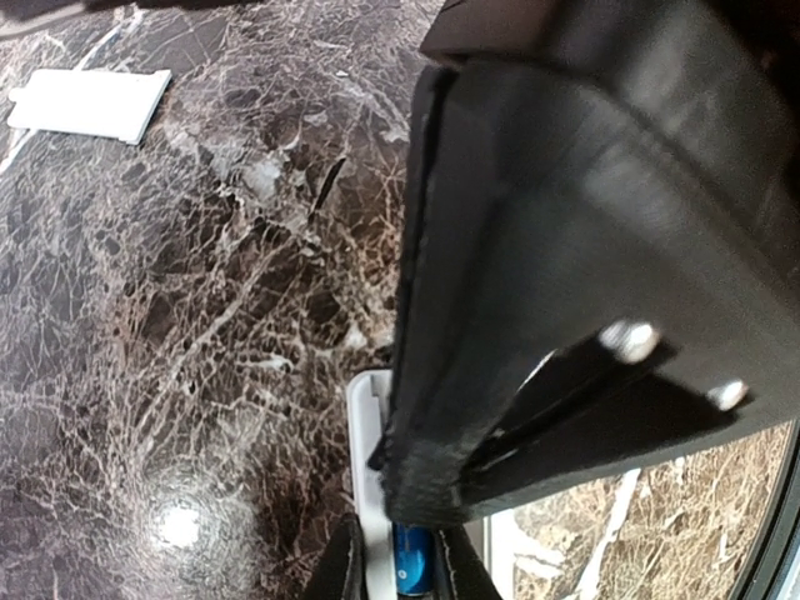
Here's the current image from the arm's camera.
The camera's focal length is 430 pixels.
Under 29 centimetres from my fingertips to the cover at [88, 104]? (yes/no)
yes
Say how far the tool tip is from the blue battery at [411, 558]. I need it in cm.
1.0 centimetres
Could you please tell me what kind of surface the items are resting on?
A glossy, brown marble-patterned surface.
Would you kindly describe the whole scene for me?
A large black robotic gripper part fills much of the right side, reaching down over a white object with a blue cylinder, which looks like a battery, at the bottom. A flat white plastic piece, which may be a cover, lies at the upper left. Everything is set against a brown surface with pale veins.
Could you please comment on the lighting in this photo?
The lighting is bright enough to leave a glaring reflection on the shiny surface at the lower left.
